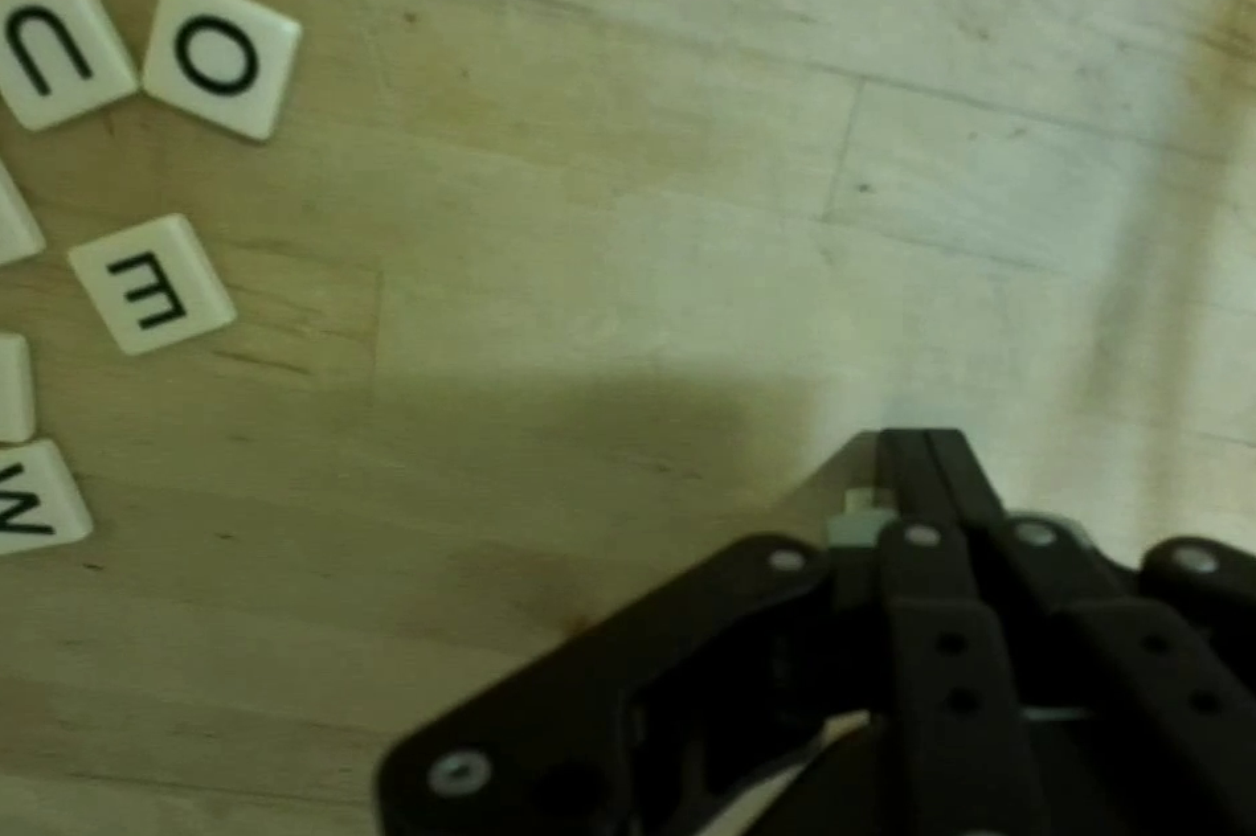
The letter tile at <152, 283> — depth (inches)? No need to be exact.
6 inches

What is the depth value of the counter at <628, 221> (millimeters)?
158 millimeters

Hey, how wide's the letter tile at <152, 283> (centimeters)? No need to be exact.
2 centimeters

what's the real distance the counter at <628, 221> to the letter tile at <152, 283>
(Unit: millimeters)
76 millimeters

